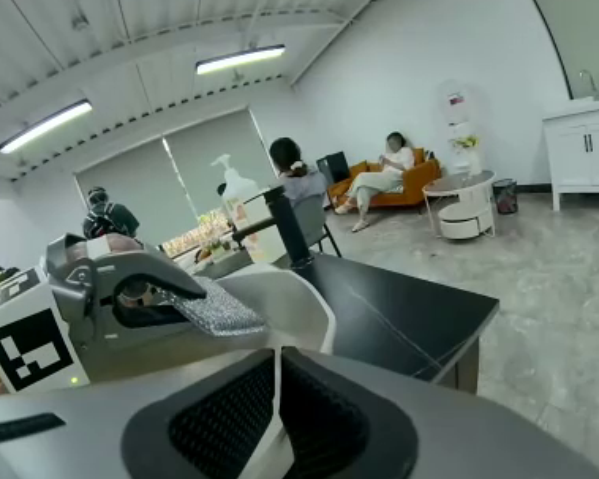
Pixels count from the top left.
point (166,181) distance from lens: 3.8m.
point (285,310) depth estimate: 0.3m.
distance point (177,166) to point (210,97): 1.4m.
nearer item, point (212,59) vs point (177,166): Point (212,59).
z offset point (210,97) from point (388,334): 3.6m.
point (166,181) ↔ point (285,310) distance: 4.4m.
measured depth of point (331,24): 2.6m.
